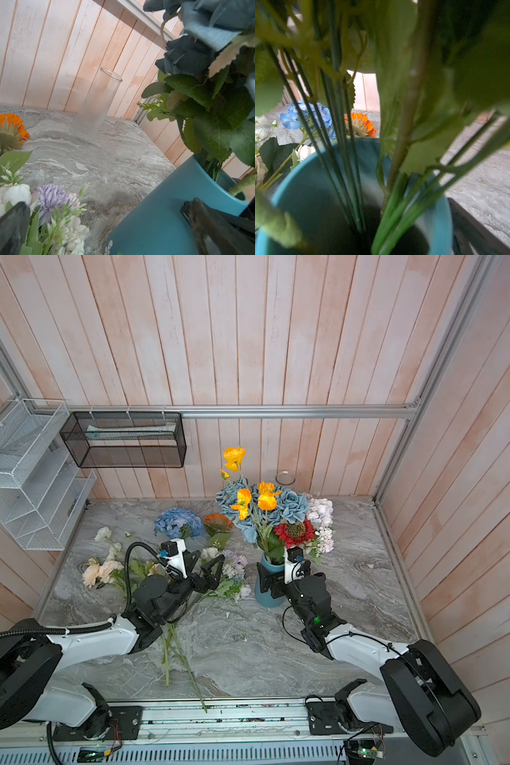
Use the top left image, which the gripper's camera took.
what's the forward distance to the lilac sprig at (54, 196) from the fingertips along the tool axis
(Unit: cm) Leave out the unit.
9.0

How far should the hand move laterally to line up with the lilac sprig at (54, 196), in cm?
left 7.0

